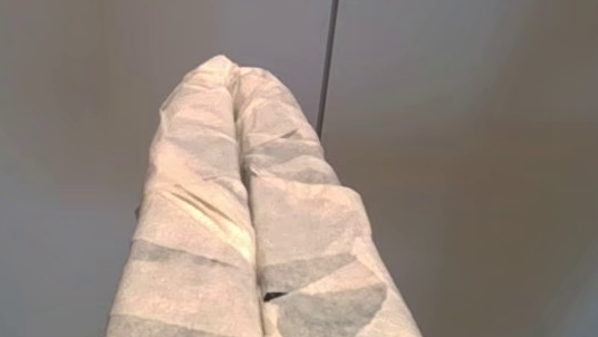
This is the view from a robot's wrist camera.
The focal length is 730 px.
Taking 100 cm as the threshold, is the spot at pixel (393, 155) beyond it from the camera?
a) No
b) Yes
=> a
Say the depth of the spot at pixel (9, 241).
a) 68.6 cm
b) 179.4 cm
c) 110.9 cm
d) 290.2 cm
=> a
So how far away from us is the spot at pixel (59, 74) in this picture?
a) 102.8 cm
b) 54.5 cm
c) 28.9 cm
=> b
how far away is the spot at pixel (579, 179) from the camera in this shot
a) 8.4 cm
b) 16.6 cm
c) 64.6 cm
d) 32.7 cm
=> c
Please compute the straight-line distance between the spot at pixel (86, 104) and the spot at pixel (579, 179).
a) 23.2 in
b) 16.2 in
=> b
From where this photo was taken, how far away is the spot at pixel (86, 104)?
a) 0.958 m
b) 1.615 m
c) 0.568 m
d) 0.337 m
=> c
